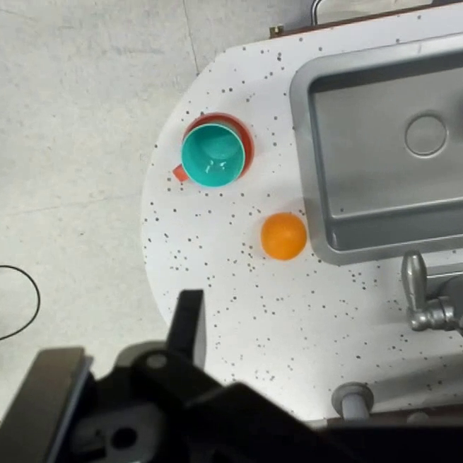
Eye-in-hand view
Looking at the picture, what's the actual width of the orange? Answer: A grasp on the orange requires a jaw opening of about 1.5 inches.
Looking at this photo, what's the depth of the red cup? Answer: The scene depth at the red cup is 15.9 inches.
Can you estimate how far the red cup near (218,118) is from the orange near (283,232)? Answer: The vector from the orange near (283,232) to the red cup near (218,118) has a length of 4.3 inches.
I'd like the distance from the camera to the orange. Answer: The orange sits 17.3 inches from the camera.
